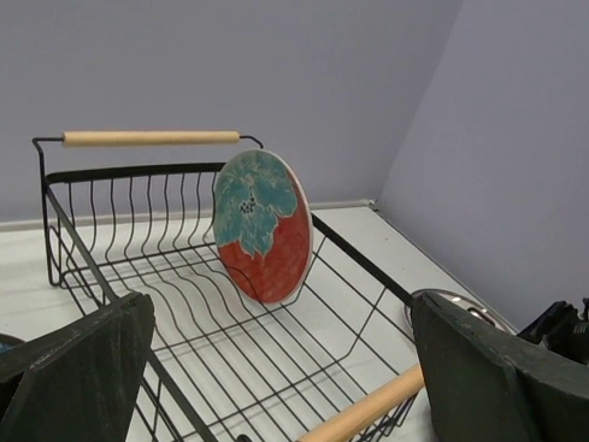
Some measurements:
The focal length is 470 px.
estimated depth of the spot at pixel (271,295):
649 mm
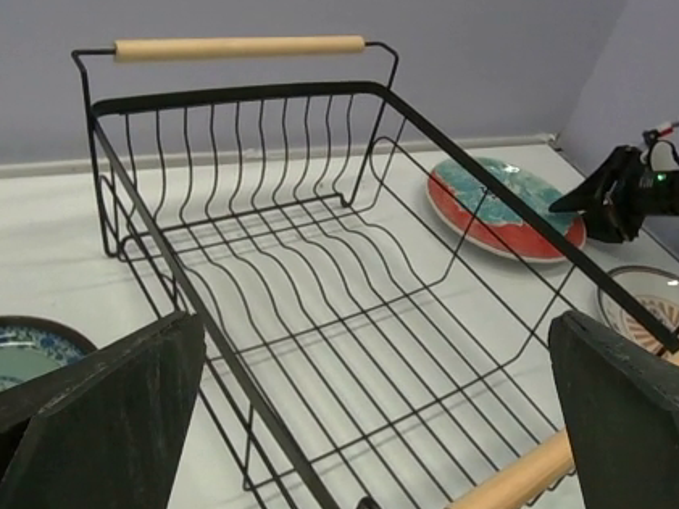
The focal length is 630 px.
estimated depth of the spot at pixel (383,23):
766 mm
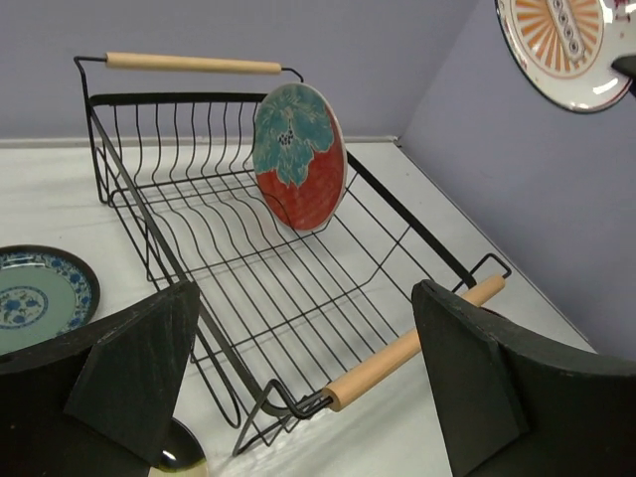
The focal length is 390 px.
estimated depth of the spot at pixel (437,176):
986 mm
